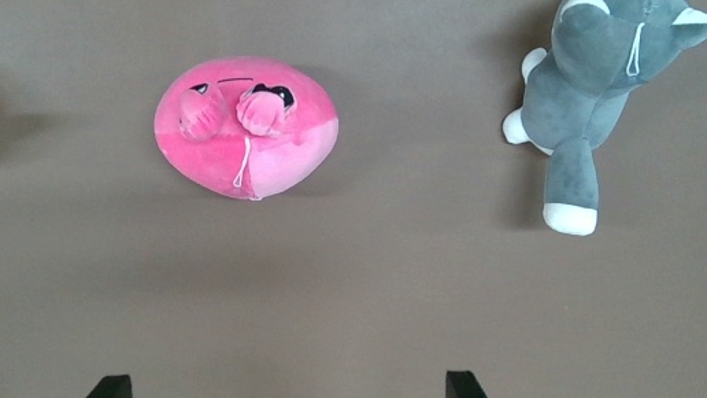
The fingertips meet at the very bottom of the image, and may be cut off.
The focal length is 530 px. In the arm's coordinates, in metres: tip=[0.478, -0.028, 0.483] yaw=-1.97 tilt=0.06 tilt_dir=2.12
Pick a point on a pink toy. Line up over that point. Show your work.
Pink toy: pixel (244, 124)
Going straight down, the gripper lands at: (326, 172)
Error right in the image ~ -0.065 m
Error up in the image ~ 0.067 m
Image right, in the arm's axes = (cos(yaw), sin(yaw)) = (cos(-1.97), sin(-1.97)) = (-0.389, -0.921)
Image up, in the arm's axes = (-sin(yaw), cos(yaw)) = (0.921, -0.389)
Move = error right * image right + error up * image up = -0.065 * (-0.389, -0.921) + 0.067 * (0.921, -0.389) = (0.087, 0.034) m
Goal = tip + move = (0.478, -0.028) + (0.087, 0.034) = (0.565, 0.006) m
Length of the move = sqrt(0.087**2 + 0.034**2) = 0.093 m
Lined up before the move (within 0.02 m)? 0.093 >= 0.02, so no
